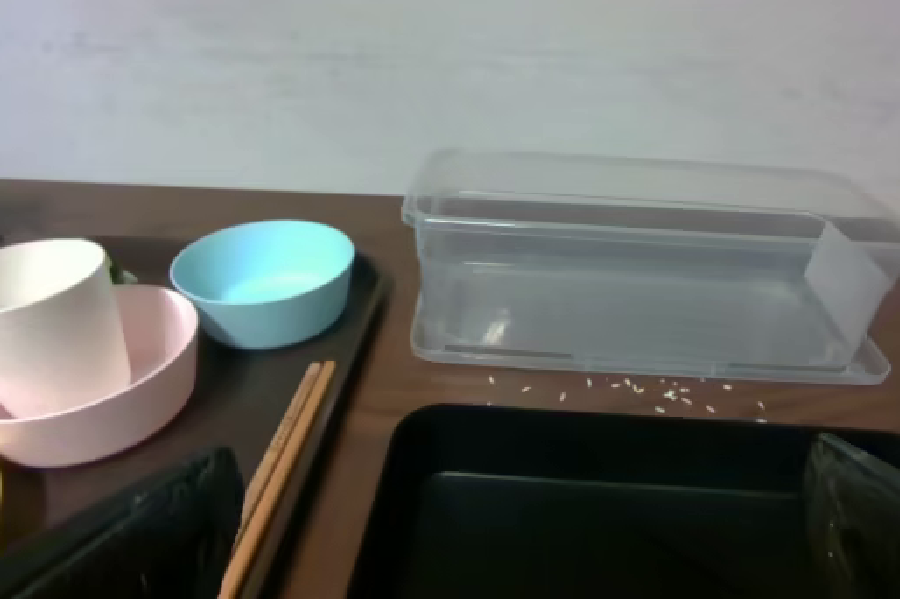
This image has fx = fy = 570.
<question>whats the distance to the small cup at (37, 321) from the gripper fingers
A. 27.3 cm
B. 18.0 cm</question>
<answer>A</answer>
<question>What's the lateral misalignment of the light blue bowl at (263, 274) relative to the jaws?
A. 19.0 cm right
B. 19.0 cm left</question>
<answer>B</answer>
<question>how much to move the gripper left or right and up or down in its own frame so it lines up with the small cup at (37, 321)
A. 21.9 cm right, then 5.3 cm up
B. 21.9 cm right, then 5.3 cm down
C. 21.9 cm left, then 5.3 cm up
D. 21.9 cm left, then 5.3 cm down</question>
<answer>D</answer>
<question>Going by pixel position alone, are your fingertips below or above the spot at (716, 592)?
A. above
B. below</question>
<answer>A</answer>
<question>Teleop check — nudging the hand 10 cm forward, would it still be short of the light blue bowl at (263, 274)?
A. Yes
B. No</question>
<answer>A</answer>
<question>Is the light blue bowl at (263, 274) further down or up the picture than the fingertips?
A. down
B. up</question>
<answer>B</answer>
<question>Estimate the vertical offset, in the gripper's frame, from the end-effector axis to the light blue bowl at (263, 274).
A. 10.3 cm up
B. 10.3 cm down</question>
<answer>B</answer>
